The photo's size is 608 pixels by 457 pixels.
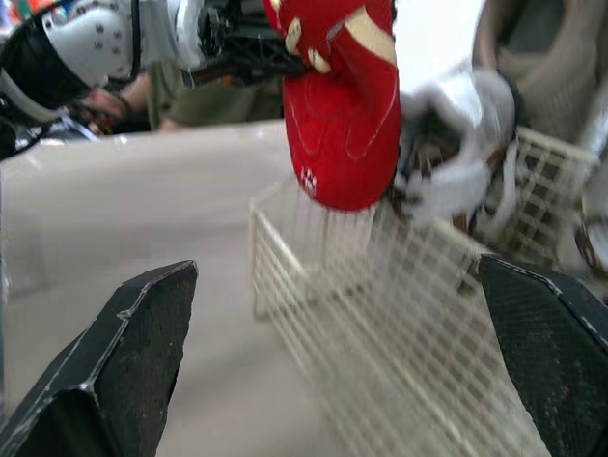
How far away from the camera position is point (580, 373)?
6.4 cm

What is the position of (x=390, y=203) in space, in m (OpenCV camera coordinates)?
(0.052, -0.015, 0.229)

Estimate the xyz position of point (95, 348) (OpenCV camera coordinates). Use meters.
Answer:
(-0.034, 0.019, 0.061)

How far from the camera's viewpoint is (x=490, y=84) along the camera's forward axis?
7.68 inches

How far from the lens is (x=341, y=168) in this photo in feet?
0.659

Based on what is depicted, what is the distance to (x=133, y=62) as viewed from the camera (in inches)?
11.44

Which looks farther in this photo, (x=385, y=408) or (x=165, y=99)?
(x=165, y=99)

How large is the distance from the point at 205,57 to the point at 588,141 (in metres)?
0.243

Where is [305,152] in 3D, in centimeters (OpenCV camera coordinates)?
(0.0, -4.3, 21.5)

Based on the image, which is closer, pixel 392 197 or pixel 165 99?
pixel 392 197

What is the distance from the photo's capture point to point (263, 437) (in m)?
0.226

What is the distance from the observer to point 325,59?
0.190m

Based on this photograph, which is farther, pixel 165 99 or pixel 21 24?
pixel 165 99

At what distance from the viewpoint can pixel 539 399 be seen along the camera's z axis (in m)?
0.074

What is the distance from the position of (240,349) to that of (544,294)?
240mm

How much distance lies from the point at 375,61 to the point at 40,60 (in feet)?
0.832

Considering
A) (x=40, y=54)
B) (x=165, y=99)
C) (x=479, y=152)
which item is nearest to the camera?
(x=479, y=152)

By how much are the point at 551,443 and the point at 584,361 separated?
0.068 feet

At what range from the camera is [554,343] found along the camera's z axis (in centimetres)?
7.0

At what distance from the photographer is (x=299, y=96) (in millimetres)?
216

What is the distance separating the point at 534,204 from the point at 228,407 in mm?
233

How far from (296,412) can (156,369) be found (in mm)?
191

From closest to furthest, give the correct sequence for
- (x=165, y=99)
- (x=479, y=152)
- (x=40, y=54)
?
(x=479, y=152)
(x=40, y=54)
(x=165, y=99)
